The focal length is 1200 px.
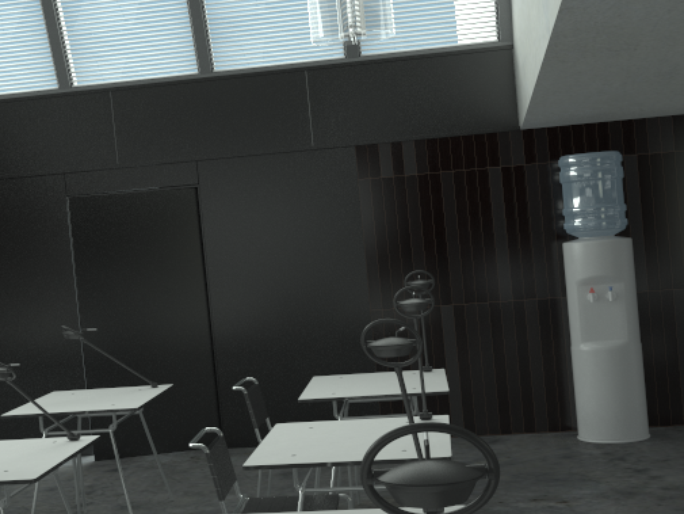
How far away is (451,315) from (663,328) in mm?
1328

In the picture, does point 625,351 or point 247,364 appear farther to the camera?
point 247,364

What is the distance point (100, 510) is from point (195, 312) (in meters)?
2.03

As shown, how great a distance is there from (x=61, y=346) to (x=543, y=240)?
3.34 meters

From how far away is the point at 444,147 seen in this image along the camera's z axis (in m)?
8.02

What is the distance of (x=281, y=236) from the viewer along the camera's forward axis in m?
8.11

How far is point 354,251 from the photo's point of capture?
809 centimetres

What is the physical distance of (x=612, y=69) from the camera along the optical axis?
6.76 metres

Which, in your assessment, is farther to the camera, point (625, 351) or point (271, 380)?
point (271, 380)

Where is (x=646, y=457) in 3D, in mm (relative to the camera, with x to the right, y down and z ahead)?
(1719, 1143, 7052)

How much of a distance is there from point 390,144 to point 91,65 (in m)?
2.10

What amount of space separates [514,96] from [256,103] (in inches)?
66.1

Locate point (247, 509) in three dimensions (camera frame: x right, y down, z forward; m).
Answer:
(-0.36, 0.95, 4.48)

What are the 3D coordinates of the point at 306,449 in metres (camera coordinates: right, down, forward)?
(-0.13, 0.69, 4.28)

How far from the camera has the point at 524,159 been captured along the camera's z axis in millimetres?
7992

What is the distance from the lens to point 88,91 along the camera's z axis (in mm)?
8146

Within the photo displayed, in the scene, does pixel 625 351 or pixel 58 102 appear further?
pixel 58 102

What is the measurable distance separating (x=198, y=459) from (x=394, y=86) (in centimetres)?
278

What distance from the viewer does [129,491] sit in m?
6.94

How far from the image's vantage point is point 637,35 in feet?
20.3

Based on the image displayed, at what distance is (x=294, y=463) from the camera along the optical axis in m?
4.04
